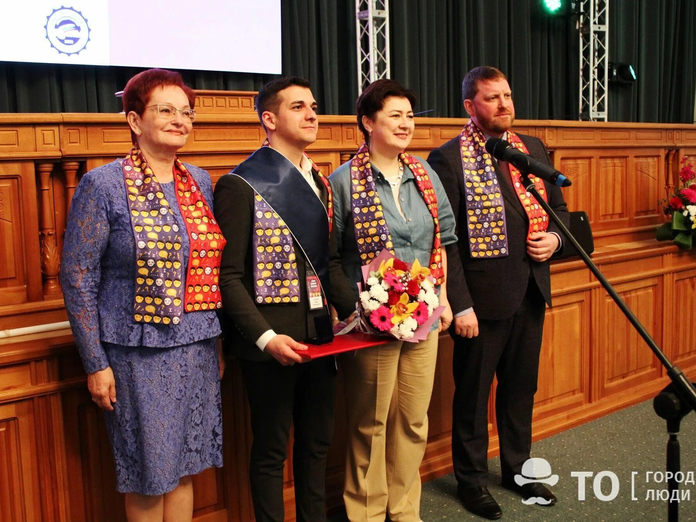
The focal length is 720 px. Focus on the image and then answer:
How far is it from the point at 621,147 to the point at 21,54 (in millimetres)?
3551

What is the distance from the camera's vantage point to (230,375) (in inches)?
92.5

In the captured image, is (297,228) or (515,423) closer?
(297,228)

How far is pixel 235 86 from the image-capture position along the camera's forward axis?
5.38 meters

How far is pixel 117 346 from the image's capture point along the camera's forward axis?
181 cm

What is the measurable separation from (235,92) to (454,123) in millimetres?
1584

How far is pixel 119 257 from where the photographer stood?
180 cm

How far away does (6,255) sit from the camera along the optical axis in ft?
7.19

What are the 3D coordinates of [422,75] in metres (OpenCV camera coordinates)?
(0.66, -1.63, 6.33)

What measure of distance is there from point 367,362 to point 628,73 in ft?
21.0

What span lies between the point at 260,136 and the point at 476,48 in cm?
432

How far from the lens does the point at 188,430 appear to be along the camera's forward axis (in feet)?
6.25

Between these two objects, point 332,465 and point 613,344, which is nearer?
point 332,465

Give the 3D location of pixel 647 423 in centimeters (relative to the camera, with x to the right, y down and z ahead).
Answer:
(145, 79, 351)

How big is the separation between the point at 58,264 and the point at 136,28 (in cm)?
277

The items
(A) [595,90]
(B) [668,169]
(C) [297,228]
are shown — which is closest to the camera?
(C) [297,228]

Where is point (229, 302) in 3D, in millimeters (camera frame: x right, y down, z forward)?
(-319, 111, 1929)

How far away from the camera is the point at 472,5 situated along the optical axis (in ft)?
21.9

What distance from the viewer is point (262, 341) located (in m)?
1.89

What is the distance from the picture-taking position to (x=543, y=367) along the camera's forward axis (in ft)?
10.8

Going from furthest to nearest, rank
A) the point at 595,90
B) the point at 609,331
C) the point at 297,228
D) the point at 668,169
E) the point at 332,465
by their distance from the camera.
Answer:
the point at 595,90
the point at 668,169
the point at 609,331
the point at 332,465
the point at 297,228

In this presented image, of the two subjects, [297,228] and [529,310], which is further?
[529,310]

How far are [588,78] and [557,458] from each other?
540 centimetres
